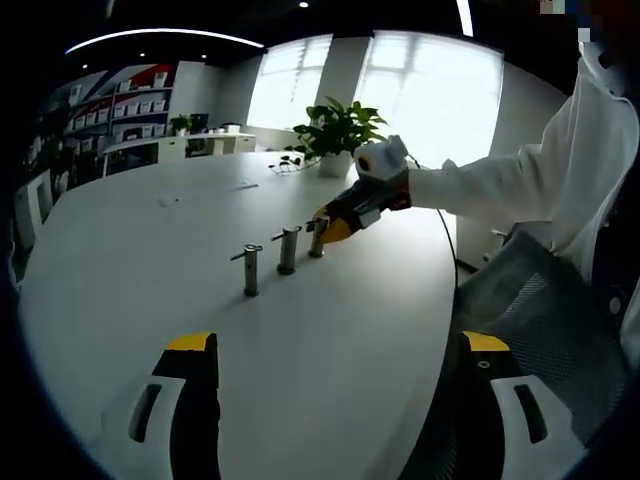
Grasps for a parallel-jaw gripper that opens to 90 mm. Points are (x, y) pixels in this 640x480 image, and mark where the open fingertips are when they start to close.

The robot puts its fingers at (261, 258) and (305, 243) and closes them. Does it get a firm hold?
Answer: Yes

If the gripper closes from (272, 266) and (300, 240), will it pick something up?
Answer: Yes

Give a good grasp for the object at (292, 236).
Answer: [[273, 242], [300, 259]]

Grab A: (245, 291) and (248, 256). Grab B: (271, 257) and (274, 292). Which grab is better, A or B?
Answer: A

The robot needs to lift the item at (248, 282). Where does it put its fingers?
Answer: [[240, 260], [261, 282]]

